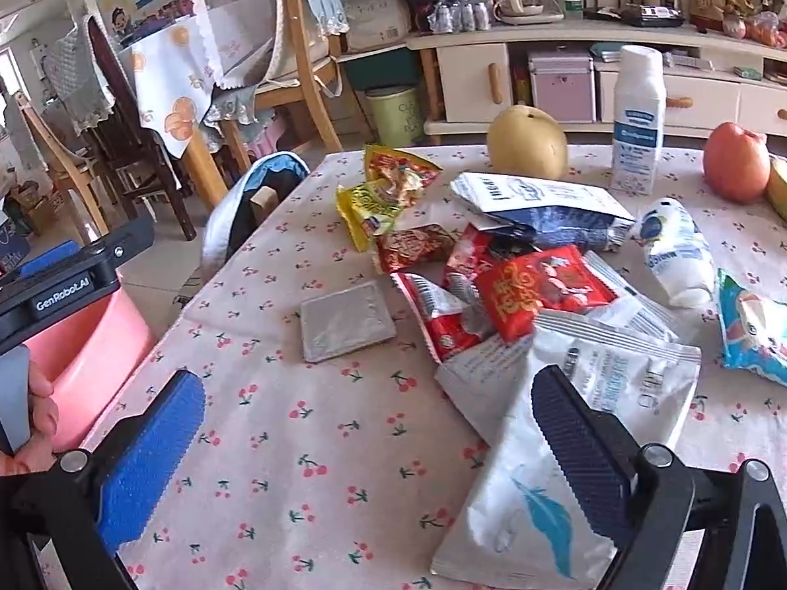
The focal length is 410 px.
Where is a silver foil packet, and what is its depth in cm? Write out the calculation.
Pixel: (346, 321)
Edges: (301, 335), (387, 306)
Apparent size = √((387 - 301)² + (335 - 306)²) = 91 px
Actual size ≈ 6.4 cm
Depth = focal length × actual size / apparent size = 410 × 6.4 / 91 = 28.8 cm
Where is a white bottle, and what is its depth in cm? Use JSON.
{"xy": [640, 119], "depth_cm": 27.9}
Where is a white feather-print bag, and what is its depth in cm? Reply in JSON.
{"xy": [541, 483], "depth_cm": 14.9}
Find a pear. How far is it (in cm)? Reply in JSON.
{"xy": [528, 139], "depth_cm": 32.9}
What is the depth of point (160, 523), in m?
0.187
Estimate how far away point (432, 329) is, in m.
0.236
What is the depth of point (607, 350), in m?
0.176
